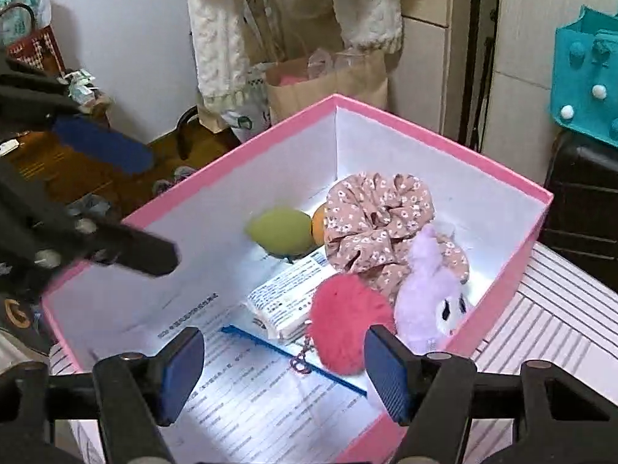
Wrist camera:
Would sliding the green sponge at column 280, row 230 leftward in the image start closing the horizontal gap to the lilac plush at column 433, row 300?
no
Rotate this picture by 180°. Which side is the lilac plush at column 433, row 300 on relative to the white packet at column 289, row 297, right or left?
left
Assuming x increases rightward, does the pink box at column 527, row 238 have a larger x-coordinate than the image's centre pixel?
yes
